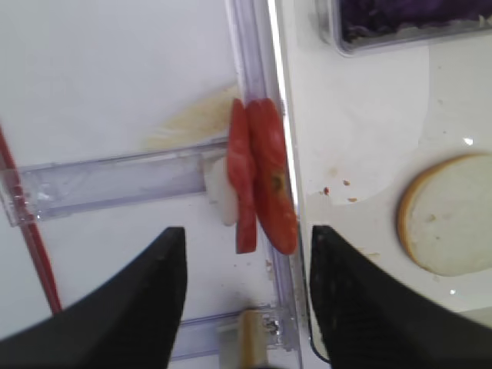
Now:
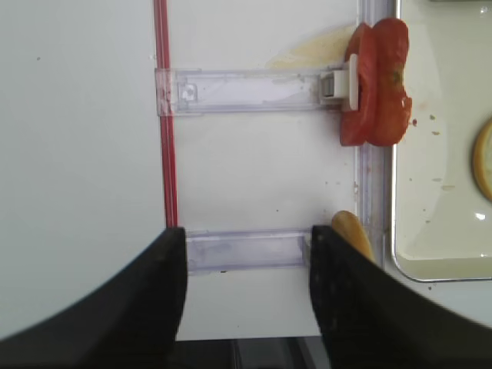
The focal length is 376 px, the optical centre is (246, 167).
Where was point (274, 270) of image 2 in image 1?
[190, 359]
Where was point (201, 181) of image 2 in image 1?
[86, 285]
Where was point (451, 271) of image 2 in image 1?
hidden
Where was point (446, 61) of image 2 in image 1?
[357, 116]
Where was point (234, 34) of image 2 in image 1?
[87, 117]
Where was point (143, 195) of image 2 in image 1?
[23, 307]
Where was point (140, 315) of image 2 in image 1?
on the gripper
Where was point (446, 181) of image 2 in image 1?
[370, 249]
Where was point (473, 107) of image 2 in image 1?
[395, 165]
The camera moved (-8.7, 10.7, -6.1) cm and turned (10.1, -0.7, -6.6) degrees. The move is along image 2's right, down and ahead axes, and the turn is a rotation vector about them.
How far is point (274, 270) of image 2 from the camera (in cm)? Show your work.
Same point in image 1: (190, 359)
Lens distortion: small
With the camera's turn undone = (190, 359) rotated by (-10.1, 0.7, 6.6) degrees = (160, 442)
Disparity in y = 442 − 270 = 172 px
Pixels from centre = 442 − 167 = 275 px
Depth = (focal length × move down − pixels from centre × move ahead) / disparity = (376 × 10.7 − 275 × (-6.1)) / 172 = (4023.2 − (-1677.5)) / 172 = 5700.7 / 172 = 33.1 cm
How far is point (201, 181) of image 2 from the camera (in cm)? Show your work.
Same point in image 1: (86, 285)
Lens distortion: small
With the camera's turn undone = (86, 285) rotated by (-10.1, 0.7, 6.6) degrees = (63, 341)
Disparity in y = 341 − 181 = 160 px
Pixels from centre = 341 − 167 = 174 px
Depth = (focal length × move down − pixels from centre × move ahead) / disparity = (376 × 10.7 − 174 × (-6.1)) / 160 = (4023.2 − (-1061.4)) / 160 = 5084.6 / 160 = 31.8 cm
